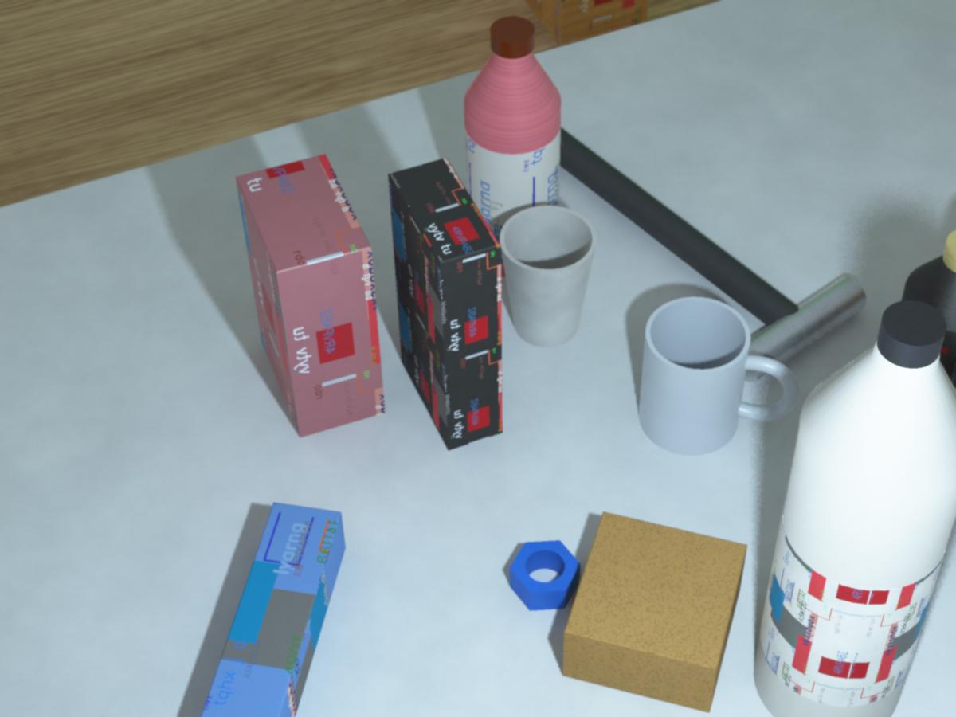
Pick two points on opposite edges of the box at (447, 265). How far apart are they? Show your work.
True size ~ 19.8 cm
Edges: (440, 159), (461, 446)
Size in the image = sqrt((461 - 440)**2 + (446 - 159)**2) = 288 px
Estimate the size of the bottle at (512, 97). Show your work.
True size ~ 14.6 cm
Edges: (512, 16), (512, 216)
Size in the image = 216 - 16 = 200 px
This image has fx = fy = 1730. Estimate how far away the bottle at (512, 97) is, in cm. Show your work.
Distance = focal length * true size / size in the image = 1730 * 14.6 / 200 = 126.3 cm
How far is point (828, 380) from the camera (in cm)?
87.4
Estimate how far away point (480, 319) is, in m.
1.088
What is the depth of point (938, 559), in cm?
90.7
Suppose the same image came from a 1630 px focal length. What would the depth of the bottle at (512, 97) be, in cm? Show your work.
Distance = focal length * true size / size in the image = 1630 * 14.6 / 200 = 119.0 cm
